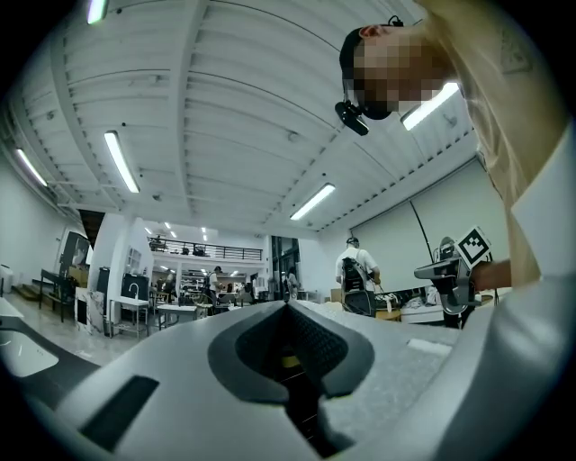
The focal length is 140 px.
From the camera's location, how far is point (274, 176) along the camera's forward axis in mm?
2184

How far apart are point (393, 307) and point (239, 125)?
3842 millimetres

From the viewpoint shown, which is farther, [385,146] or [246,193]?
[246,193]

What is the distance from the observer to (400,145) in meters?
1.530

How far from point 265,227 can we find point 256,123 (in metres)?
2.599

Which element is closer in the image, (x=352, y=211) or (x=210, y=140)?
(x=210, y=140)

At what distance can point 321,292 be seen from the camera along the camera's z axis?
3.883m

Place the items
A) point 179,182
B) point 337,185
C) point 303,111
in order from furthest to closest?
point 337,185
point 179,182
point 303,111

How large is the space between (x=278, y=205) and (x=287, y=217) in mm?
485

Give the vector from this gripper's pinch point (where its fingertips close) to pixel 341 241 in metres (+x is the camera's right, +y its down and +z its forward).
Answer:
(1.452, 0.227, 3.426)

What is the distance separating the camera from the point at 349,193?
2.657m

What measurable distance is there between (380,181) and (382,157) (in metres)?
0.649

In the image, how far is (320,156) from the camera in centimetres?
181.1

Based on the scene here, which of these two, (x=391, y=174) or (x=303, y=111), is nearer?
(x=303, y=111)

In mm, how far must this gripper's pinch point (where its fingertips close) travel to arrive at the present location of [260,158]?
2109

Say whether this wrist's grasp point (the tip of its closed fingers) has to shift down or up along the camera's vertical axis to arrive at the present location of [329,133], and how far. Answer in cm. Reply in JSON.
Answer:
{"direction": "up", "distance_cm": 133.5}

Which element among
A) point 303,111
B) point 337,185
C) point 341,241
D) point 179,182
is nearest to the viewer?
point 303,111

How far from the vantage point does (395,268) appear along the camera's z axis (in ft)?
7.824

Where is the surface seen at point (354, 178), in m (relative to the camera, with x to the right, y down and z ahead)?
(1.221, -0.976, 2.261)

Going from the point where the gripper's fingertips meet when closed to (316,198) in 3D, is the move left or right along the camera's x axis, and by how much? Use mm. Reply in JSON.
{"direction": "right", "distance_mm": 470}

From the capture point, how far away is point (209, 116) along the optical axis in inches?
45.52

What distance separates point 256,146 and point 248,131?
0.234m

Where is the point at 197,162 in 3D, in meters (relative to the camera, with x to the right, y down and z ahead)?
(-1.388, -1.063, 1.723)

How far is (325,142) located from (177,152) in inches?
77.83

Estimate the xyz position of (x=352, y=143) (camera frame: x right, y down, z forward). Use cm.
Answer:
(90.5, -123.8, 160.3)

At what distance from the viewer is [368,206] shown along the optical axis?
2.916 metres

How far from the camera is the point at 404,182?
2167 mm
